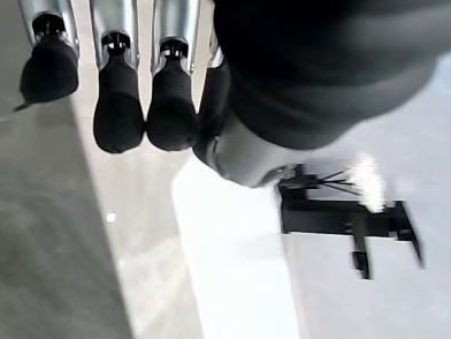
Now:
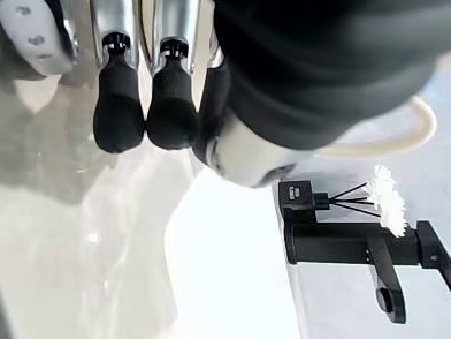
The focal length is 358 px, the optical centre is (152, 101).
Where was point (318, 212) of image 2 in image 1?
[308, 191]
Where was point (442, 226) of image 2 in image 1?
[418, 206]
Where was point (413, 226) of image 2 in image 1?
[390, 205]
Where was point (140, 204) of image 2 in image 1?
[158, 166]
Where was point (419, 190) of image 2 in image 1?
[398, 175]
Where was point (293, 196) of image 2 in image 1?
[288, 177]
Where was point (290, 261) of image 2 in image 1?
[284, 231]
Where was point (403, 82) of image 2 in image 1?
on the gripper
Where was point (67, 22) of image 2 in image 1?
on the gripper
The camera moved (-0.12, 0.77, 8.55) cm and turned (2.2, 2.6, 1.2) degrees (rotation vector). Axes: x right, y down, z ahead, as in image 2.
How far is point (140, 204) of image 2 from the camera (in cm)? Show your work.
Same point in image 1: (158, 166)
Lens distortion: small
Without the rotation = (158, 166) rotated by (-2.2, -2.6, -1.2) degrees = (143, 180)
Disparity in y = 180 - 204 = -24 px
Pixels from centre = 180 - 101 = 79 px
Depth = (focal length * move down - pixels from centre * move ahead) / disparity = (358 * 0.77 - 79 * 8.55) / (-24) = (275.66 - 675.45) / (-24) = -399.79 / (-24) = 16.7 cm
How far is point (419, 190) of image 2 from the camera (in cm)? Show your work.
Same point in image 1: (398, 175)
Lens distortion: small
Without the rotation = (398, 175) rotated by (-2.2, -2.6, -1.2) degrees = (378, 182)
Disparity in x = 378 - 419 = -41 px
Pixels from centre = 378 - 152 = 226 px
Depth = (focal length * move right - pixels from centre * move ahead) / disparity = (358 * (-0.12) - 226 * 8.55) / (-41) = (-42.96 - 1932.3) / (-41) = -1975.26 / (-41) = 48.2 cm
